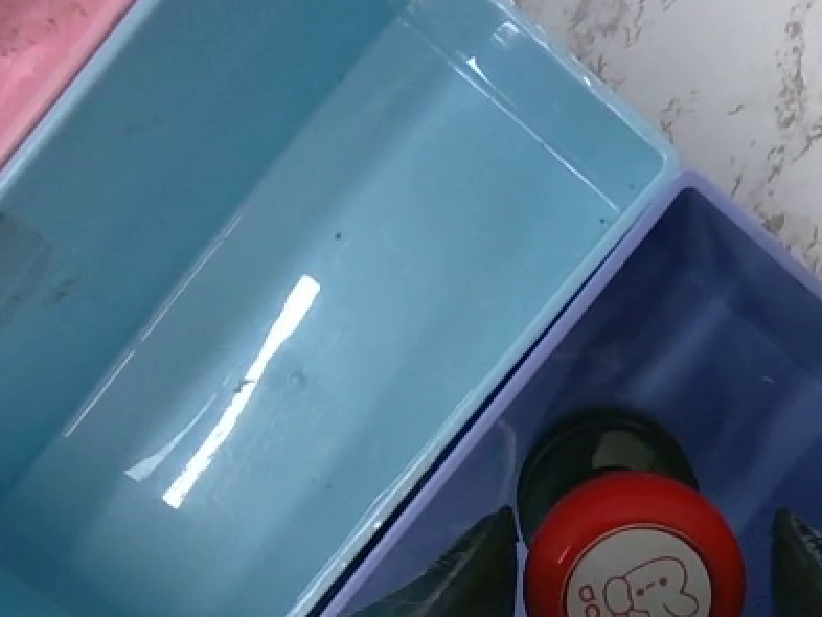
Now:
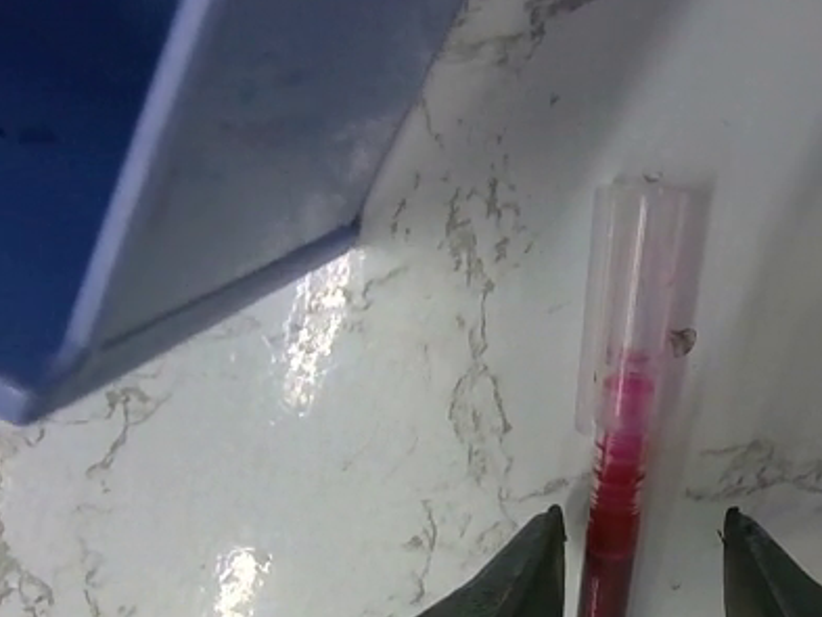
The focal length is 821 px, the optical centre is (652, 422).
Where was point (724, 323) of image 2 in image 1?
out of view
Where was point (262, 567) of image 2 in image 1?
out of view
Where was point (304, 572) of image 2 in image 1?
out of view
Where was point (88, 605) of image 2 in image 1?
out of view
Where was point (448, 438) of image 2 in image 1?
out of view
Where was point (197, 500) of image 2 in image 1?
out of view
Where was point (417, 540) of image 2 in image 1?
out of view
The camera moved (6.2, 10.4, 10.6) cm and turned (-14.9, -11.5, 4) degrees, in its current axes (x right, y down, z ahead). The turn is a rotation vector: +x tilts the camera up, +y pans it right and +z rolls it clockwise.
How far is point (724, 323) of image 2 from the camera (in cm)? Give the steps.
Same point in image 1: out of view, so can't triangulate
Depth by eye ≈ 14.0 cm
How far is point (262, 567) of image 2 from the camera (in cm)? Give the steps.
Same point in image 1: out of view, so can't triangulate
Depth by eye ≈ 16.7 cm
